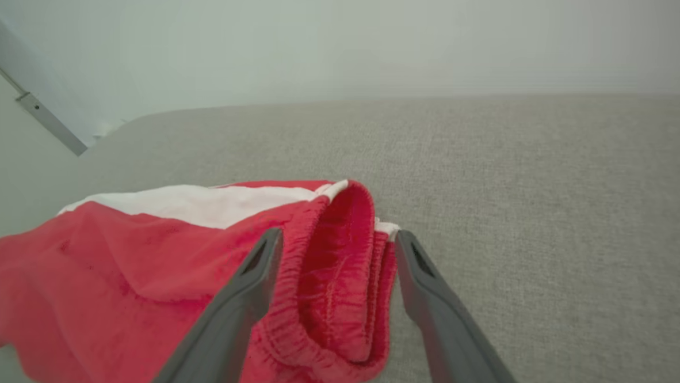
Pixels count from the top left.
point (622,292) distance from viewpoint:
13.1 centimeters
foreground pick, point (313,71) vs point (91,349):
point (91,349)
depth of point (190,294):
14.5 centimeters
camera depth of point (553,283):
14.1 centimeters
